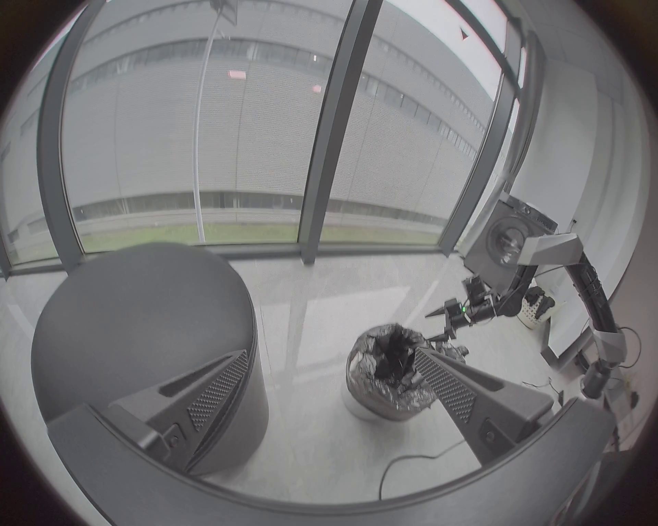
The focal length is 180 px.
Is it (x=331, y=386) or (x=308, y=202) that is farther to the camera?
(x=308, y=202)

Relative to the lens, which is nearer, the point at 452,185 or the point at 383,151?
the point at 383,151

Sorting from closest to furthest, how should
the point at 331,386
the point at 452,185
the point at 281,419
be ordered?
1. the point at 281,419
2. the point at 331,386
3. the point at 452,185

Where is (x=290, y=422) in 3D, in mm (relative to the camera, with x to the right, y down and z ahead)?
(-107, 448, 393)

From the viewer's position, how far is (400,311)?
33.78 inches

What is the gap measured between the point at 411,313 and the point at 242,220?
1010 mm

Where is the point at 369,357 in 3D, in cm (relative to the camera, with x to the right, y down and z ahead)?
(9.0, 20.5, 35.8)

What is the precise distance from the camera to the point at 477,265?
4.576 feet

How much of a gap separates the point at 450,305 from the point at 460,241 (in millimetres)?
1723

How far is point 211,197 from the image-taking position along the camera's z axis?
2.397 feet

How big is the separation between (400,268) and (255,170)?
3.534 ft

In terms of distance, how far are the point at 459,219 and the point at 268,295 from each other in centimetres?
173.4

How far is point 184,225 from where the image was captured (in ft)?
2.439

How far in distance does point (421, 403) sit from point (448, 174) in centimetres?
151.3

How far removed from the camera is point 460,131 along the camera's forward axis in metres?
0.928

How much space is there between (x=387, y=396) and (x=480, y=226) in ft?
6.303

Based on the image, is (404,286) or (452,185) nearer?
(404,286)

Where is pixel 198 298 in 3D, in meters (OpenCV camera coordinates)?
(-0.138, 0.037, 0.162)

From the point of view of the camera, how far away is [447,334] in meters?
0.387

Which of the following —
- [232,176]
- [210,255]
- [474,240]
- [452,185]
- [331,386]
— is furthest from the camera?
[474,240]

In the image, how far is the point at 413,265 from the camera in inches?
50.14

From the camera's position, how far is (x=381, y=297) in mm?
915

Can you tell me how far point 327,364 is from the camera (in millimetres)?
573
